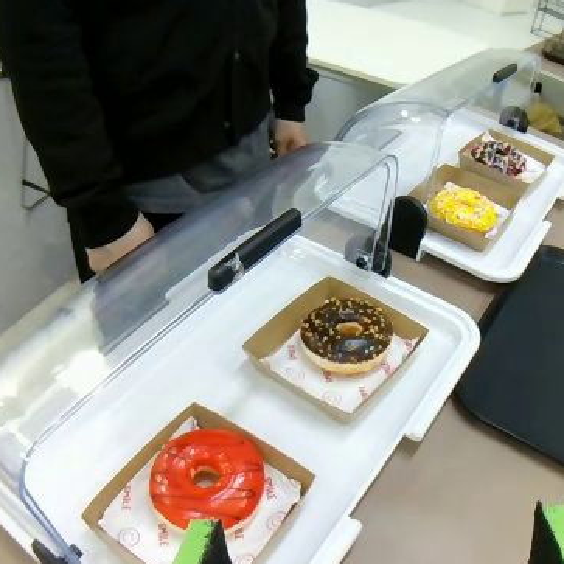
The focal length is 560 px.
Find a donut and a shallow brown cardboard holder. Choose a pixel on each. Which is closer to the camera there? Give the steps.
Donut: pixel (207, 476), depth: about 43.7 cm
Shallow brown cardboard holder: pixel (272, 336), depth: about 55.2 cm
Depths: 43.7 < 55.2
Closer: donut
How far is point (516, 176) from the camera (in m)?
0.853
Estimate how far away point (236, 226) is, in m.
0.401
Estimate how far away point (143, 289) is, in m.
0.349
